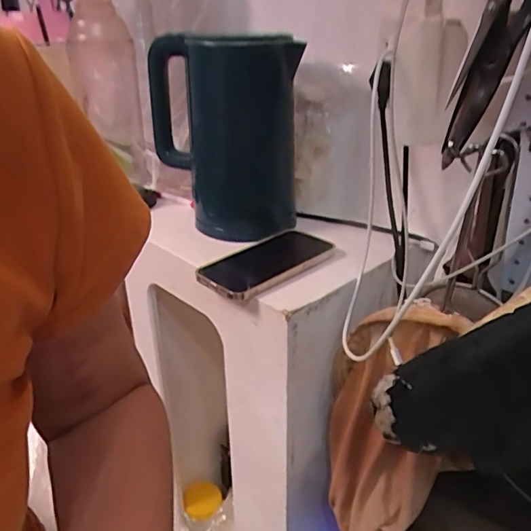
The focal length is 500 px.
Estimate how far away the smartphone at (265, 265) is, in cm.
58.6
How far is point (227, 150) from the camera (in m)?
0.594
